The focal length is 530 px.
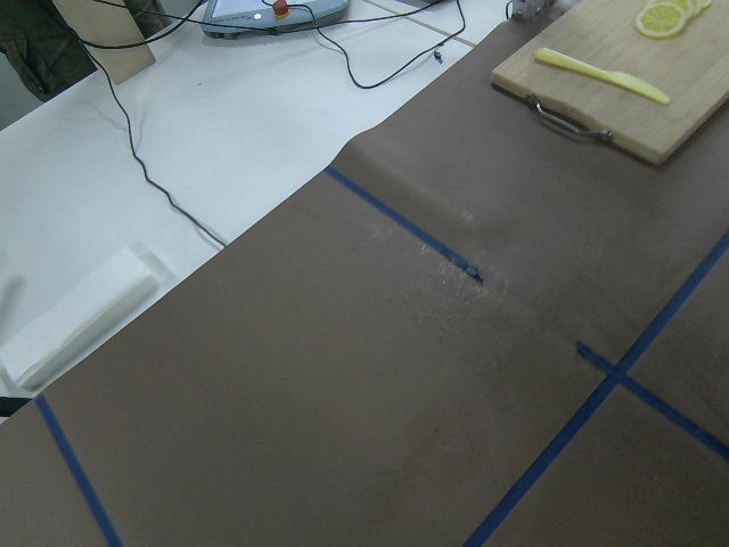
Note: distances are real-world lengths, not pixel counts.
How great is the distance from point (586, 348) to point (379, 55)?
67.3cm

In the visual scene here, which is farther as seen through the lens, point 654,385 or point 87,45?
point 87,45

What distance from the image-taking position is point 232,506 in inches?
17.85

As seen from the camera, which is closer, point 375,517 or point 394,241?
point 375,517

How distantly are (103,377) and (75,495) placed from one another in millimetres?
115

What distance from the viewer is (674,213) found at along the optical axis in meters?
0.540

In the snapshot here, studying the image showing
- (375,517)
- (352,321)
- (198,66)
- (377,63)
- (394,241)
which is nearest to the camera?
(375,517)

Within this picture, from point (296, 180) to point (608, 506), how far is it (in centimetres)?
58.9

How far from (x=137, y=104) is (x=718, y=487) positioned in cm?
102.5

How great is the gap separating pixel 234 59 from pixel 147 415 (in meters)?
0.740

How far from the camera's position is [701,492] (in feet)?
1.314

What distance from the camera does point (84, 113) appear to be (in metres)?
0.998

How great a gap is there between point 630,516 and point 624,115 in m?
0.426

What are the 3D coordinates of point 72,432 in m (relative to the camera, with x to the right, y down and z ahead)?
(-0.287, 0.153, 0.518)

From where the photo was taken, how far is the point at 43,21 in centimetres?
118.7

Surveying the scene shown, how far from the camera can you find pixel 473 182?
1.990 ft

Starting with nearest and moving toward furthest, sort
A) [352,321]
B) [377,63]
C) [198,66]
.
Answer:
[352,321], [377,63], [198,66]

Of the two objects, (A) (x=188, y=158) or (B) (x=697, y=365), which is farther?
(A) (x=188, y=158)

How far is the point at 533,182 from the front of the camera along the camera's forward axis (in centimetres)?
59.2

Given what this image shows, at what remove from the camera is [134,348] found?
1.836 ft

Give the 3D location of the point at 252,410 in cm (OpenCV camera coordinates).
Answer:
(-10.6, 12.7, 49.9)

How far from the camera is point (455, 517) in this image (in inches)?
16.54

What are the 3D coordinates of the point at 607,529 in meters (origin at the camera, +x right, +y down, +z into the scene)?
(0.183, 0.190, 0.398)
